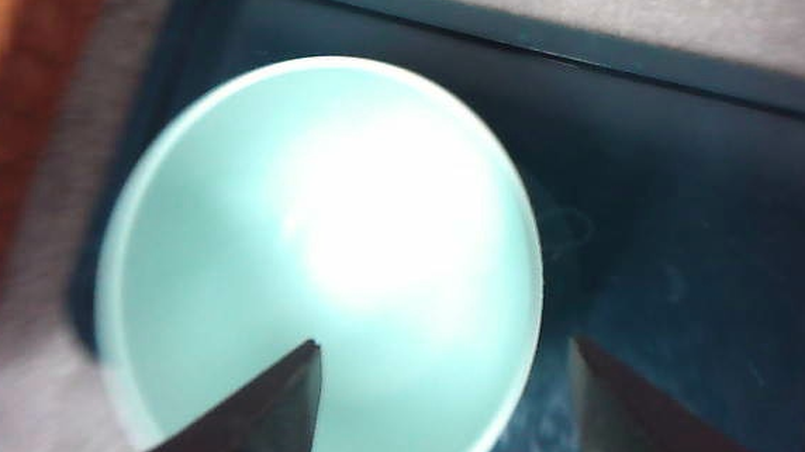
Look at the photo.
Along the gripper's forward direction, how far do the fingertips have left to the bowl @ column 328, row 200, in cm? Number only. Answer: 9.7
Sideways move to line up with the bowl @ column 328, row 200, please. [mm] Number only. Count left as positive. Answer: 39
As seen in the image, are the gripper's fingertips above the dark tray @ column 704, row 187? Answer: no
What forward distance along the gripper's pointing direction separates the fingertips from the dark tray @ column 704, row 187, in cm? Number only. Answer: 7.9
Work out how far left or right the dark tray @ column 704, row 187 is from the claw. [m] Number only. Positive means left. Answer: -0.079
